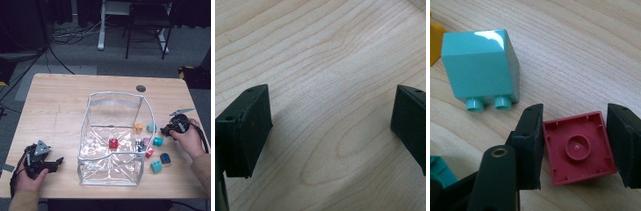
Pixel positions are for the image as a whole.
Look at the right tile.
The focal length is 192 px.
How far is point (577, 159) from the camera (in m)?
0.081
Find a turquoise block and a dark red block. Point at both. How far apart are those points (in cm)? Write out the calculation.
Turquoise block: at (481, 61), depth ≈ 9.3 cm
Dark red block: at (579, 152), depth ≈ 8.4 cm
Difference across the image ≈ 6.3 cm
Depth difference = 9.3 - 8.4 = 0.9 cm
Total distance = √(difference across the image² + depth difference²) = √(6.3² + 0.9²) = 6.4 cm
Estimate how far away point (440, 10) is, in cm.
13.7
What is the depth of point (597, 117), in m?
0.089
